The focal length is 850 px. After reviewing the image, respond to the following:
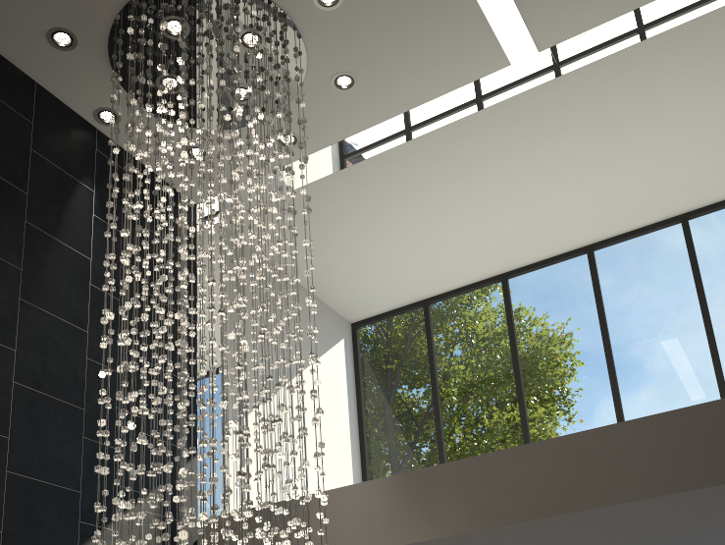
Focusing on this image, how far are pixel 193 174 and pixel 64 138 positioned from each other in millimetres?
1151

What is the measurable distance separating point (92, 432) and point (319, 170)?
289cm

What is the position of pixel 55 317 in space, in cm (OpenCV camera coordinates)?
(-197, 29, 547)

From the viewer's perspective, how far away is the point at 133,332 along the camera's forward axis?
15.2ft

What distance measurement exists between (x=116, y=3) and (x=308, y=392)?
3.78 meters

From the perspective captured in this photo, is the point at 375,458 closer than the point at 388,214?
No

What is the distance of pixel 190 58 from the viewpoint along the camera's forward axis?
19.8ft

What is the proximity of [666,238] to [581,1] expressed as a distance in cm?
289

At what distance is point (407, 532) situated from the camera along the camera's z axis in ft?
17.8

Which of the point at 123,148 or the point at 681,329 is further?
the point at 681,329

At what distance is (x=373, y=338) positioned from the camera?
9.18 m

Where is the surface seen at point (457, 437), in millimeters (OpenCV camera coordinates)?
(935, 1595, 8152)

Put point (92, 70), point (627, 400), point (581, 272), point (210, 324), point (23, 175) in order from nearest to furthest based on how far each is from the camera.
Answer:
point (210, 324), point (23, 175), point (92, 70), point (627, 400), point (581, 272)

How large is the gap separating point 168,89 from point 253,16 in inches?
28.4

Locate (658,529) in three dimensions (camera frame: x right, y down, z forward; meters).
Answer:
(2.01, 1.71, 5.51)

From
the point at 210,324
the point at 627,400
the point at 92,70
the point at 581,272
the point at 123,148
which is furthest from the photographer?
the point at 581,272

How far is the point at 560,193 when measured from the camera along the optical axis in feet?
25.0

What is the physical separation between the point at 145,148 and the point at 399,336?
342 centimetres

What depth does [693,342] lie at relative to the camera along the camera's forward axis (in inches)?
293

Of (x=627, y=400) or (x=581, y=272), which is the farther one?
(x=581, y=272)

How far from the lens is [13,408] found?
4890 mm

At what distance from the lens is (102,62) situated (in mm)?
6030

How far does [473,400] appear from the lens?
8.25 metres
